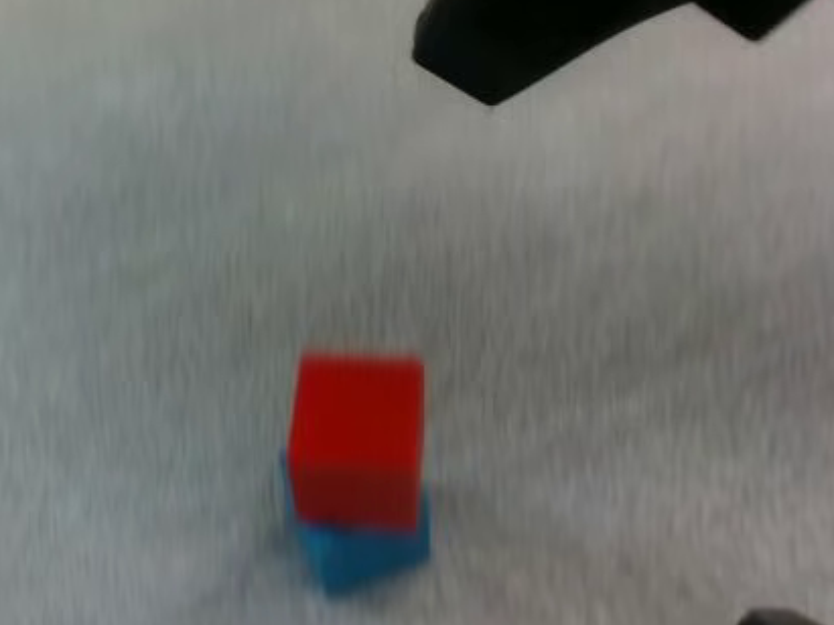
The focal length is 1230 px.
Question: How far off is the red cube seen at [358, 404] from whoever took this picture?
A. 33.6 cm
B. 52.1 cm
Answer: A. 33.6 cm

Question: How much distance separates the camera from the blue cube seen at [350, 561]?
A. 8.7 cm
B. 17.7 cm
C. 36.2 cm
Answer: C. 36.2 cm

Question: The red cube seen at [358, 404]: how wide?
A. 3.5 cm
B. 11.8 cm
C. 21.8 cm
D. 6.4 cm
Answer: A. 3.5 cm

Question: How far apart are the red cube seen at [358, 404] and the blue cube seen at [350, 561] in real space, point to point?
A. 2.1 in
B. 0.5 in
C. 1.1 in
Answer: A. 2.1 in

